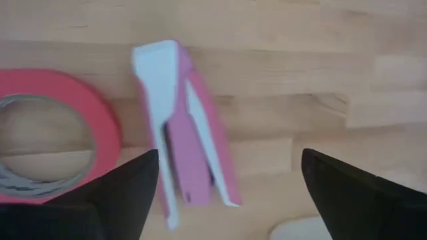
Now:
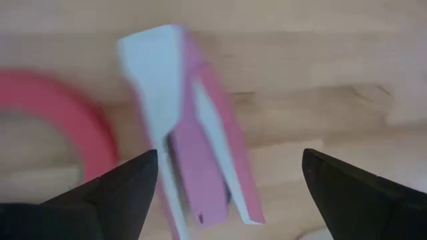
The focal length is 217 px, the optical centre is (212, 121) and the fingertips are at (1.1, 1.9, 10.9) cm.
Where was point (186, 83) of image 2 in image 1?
[180, 85]
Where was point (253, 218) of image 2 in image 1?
[233, 200]
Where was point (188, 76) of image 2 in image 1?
[182, 79]
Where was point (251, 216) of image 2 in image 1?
[231, 199]
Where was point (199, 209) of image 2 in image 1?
[188, 189]
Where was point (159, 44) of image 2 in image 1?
[162, 54]
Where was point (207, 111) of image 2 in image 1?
[196, 107]
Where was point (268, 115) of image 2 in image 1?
[245, 115]
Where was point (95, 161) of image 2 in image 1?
[106, 143]
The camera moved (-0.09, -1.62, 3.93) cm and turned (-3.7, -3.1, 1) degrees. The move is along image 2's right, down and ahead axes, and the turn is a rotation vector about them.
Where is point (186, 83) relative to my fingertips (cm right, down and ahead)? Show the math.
Same point in image 1: (180, 85)
Lens distortion: small
Corrected for the turn = (180, 85) rotated by (3.7, 3.1, -1) degrees = (191, 71)
Disparity in y = 71 - 83 = -12 px
Pixels from centre = 71 - 121 = -50 px
Depth = (focal length · move down - pixels from centre · move ahead) / disparity = (217 · (-1.62) - (-50) · 3.93) / (-12) = (-351.54 - (-196.5)) / (-12) = -155.04 / (-12) = 12.9 cm
Right of the camera = (x - centre x) · depth / focal length = (186 - 212) · 12.9 / 217 = -1.5 cm
Down from the camera = (y - centre y) · depth / focal length = (83 - 121) · 12.9 / 217 = -2.3 cm
Offset = (right, down, depth) - fingertips = (-1.5, -2.3, 12.9) - (1.1, 1.9, 10.9) = (-2.6, -4.2, 2.0) cm
Between the fingers? no
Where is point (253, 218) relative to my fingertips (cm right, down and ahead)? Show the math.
Same point in image 1: (233, 200)
Lens distortion: small
Corrected for the turn = (233, 200) rotated by (3.7, 3.1, -1) degrees = (246, 184)
Disparity in y = 184 - 218 = -34 px
Pixels from centre = 184 - 121 = 63 px
Depth = (focal length · move down - pixels from centre · move ahead) / disparity = (217 · (-1.62) - 63 · 3.93) / (-34) = (-351.54 - 247.59) / (-34) = -599.13 / (-34) = 17.6 cm
Right of the camera = (x - centre x) · depth / focal length = (253 - 212) · 17.6 / 217 = 3.3 cm
Down from the camera = (y - centre y) · depth / focal length = (218 - 121) · 17.6 / 217 = 7.9 cm
Offset = (right, down, depth) - fingertips = (3.3, 7.9, 17.6) - (1.1, 1.9, 10.9) = (2.2, 6.0, 6.7) cm
Between the fingers? no
